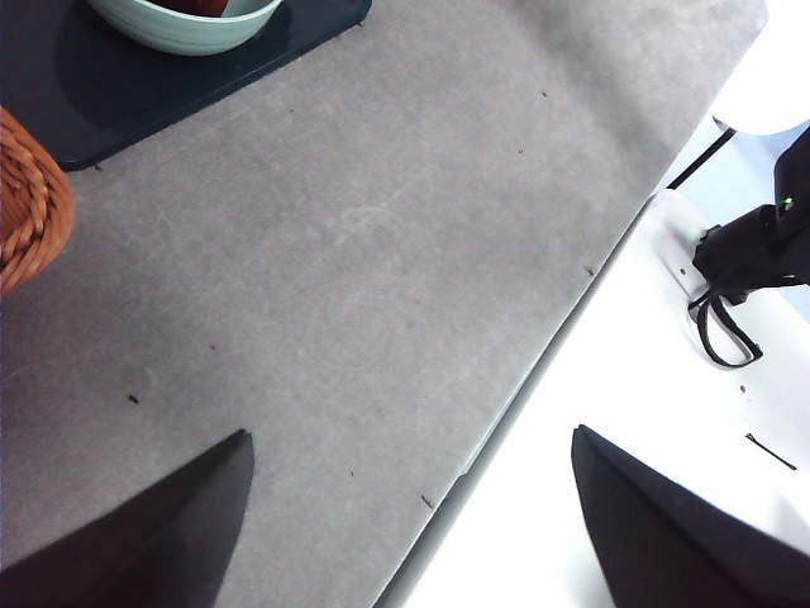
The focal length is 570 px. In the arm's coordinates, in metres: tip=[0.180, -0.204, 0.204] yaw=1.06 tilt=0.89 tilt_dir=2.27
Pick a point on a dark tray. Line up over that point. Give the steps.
Dark tray: at (91, 91)
Spot straight below the gripper: (267, 524)
Offset right in the picture ≈ -0.117 m
Offset up in the picture ≈ 0.208 m
Picture right, in the arm's axes = (cos(yaw), sin(yaw)) = (cos(1.06), sin(1.06)) = (0.489, 0.872)
Picture up, in the arm's axes = (-sin(yaw), cos(yaw)) = (-0.872, 0.489)
Move = offset right * picture right + offset up * picture up = -0.117 * (0.489, 0.872) + 0.208 * (-0.872, 0.489) = (-0.239, 0.000) m
Target = tip + move = (0.180, -0.204) + (-0.239, 0.000) = (-0.059, -0.204) m
Length of the move = sqrt((-0.239)^2 + 0.000^2) = 0.239 m
Already lined up (within 0.02 m)? 0.239 >= 0.02, so no
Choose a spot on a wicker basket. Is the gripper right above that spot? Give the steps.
Wicker basket: at (34, 195)
Spot straight below the gripper: (267, 524)
Offset right in the picture ≈ -0.113 m
Offset up in the picture ≈ 0.109 m
Picture right, in the arm's axes = (cos(yaw), sin(yaw)) = (cos(1.06), sin(1.06)) = (0.489, 0.872)
Picture up, in the arm's axes = (-sin(yaw), cos(yaw)) = (-0.872, 0.489)
Move = offset right * picture right + offset up * picture up = -0.113 * (0.489, 0.872) + 0.109 * (-0.872, 0.489) = (-0.150, -0.045) m
Target = tip + move = (0.180, -0.204) + (-0.150, -0.045) = (0.030, -0.249) m
Length of the move = sqrt((-0.150)^2 + (-0.045)^2) = 0.157 m
Lined up (within 0.02 m)? 0.157 >= 0.02, so no
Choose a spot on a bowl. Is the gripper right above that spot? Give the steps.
Bowl: at (167, 31)
Spot straight below the gripper: (267, 524)
Offset right in the picture ≈ -0.084 m
Offset up in the picture ≈ 0.227 m
Picture right, in the arm's axes = (cos(yaw), sin(yaw)) = (cos(1.06), sin(1.06)) = (0.489, 0.872)
Picture up, in the arm's axes = (-sin(yaw), cos(yaw)) = (-0.872, 0.489)
Move = offset right * picture right + offset up * picture up = -0.084 * (0.489, 0.872) + 0.227 * (-0.872, 0.489) = (-0.239, 0.038) m
Target = tip + move = (0.180, -0.204) + (-0.239, 0.038) = (-0.059, -0.166) m
Length of the move = sqrt((-0.239)^2 + 0.038^2) = 0.242 m
Lined up (within 0.02 m)? 0.242 >= 0.02, so no
